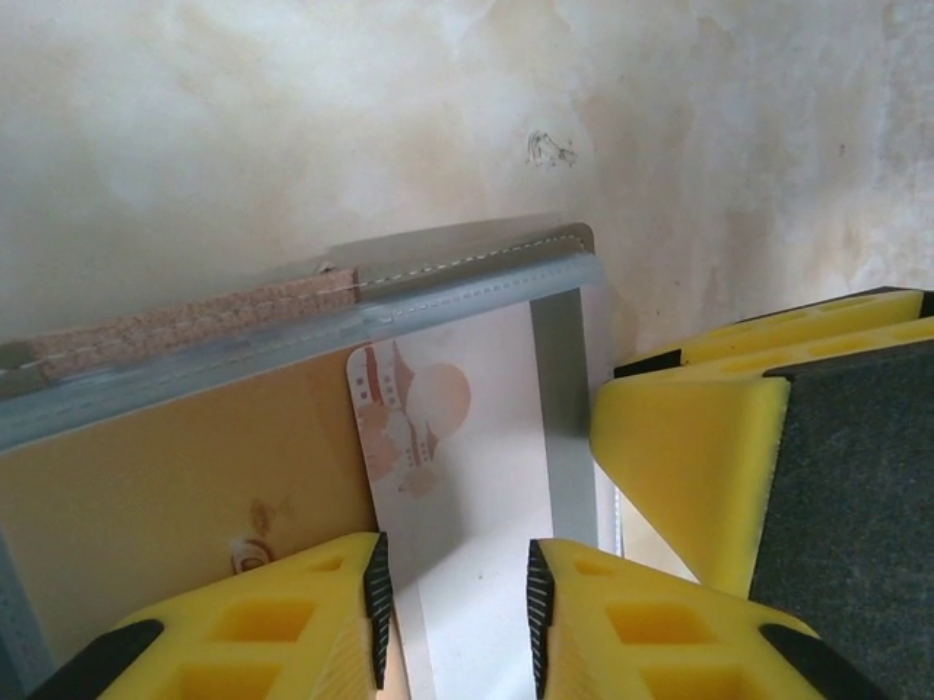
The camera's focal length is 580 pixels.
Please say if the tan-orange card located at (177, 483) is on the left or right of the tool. I'm going with left.
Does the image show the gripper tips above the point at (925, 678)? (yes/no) Yes.
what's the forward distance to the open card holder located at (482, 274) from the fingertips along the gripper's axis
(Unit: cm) Looks like 2.5 centimetres.
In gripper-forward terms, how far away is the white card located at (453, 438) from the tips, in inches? 0.4 inches ahead.
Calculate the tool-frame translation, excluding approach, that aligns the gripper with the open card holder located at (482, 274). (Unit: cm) The gripper should go 0.3 centimetres right and 4.1 centimetres up.
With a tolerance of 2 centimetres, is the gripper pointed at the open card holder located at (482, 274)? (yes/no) no
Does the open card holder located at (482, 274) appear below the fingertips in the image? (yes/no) No.
